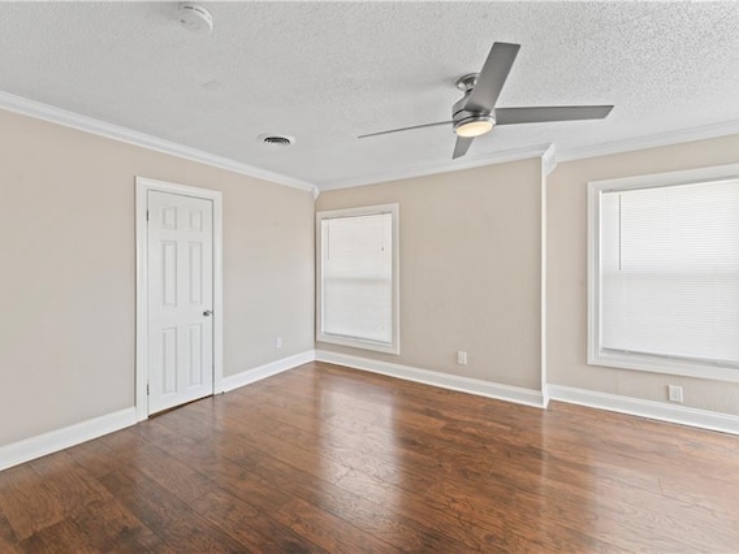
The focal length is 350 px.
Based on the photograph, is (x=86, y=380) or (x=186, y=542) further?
(x=86, y=380)

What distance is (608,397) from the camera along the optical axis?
342cm

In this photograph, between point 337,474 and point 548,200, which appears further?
point 548,200

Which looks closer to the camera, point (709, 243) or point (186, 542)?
point (186, 542)

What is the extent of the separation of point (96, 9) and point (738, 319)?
470 cm

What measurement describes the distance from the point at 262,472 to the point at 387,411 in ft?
4.40

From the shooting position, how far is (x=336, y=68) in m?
1.98

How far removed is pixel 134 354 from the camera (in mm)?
2950

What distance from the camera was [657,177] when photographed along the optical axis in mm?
3204

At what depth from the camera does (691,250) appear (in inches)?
122

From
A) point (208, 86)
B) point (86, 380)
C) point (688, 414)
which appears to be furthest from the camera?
point (688, 414)

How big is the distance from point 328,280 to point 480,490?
3284 millimetres

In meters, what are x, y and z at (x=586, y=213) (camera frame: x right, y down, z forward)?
(2.10, -0.62, 3.50)

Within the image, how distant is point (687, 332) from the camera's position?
3.14 metres

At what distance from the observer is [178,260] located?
129 inches

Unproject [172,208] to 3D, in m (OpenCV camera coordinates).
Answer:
(-1.90, -0.66, 3.22)

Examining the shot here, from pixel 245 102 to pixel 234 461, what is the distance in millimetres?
2531

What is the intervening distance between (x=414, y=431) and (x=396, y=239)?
223 cm

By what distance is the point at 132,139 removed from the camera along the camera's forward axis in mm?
2893

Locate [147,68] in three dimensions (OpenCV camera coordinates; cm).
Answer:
(-128, -120, 193)

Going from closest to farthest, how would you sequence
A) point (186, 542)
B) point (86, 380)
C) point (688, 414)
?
point (186, 542)
point (86, 380)
point (688, 414)

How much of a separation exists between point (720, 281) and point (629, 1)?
2596mm

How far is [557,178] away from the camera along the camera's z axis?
3.63m
